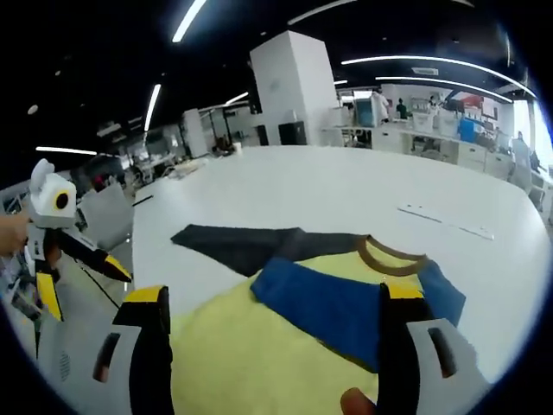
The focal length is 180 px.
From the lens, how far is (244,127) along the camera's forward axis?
532.1 cm

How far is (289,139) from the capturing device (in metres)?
2.642

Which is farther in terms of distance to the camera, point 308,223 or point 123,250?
point 123,250

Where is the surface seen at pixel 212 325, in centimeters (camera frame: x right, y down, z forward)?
(-8.6, 16.7, 21.4)

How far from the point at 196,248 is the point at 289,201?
0.277 meters

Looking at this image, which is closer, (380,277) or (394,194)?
(380,277)

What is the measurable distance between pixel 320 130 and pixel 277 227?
2.755 m

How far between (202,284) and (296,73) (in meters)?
2.976

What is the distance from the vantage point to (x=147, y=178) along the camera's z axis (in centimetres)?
438.2

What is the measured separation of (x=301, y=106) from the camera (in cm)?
248.1

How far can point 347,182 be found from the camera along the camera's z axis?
1.828 ft

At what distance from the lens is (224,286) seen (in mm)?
284

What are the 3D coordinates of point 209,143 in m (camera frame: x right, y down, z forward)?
(-2.116, -2.165, 5.603)

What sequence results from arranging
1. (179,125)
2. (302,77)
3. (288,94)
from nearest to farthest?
1. (302,77)
2. (288,94)
3. (179,125)

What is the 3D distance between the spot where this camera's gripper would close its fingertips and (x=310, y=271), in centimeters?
16.3

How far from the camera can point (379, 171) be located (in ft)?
1.961

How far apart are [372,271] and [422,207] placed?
26.5cm

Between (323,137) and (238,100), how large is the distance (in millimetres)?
3894

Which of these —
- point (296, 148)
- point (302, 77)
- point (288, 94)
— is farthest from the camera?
point (288, 94)

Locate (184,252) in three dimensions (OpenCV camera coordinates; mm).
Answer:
(-208, 104, 387)

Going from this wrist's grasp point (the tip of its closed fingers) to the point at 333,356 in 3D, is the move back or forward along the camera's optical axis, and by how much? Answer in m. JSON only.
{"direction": "forward", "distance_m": 0.021}

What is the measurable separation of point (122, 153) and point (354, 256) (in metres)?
6.469

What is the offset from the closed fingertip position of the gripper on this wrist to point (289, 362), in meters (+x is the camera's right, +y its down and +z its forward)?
(0.008, 0.120, 0.026)

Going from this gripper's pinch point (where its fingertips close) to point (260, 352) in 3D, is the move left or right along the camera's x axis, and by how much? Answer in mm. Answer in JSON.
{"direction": "left", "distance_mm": 26}

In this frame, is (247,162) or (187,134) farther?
(187,134)

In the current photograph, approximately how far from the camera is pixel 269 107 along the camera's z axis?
2964 millimetres

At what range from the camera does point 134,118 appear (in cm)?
390.5
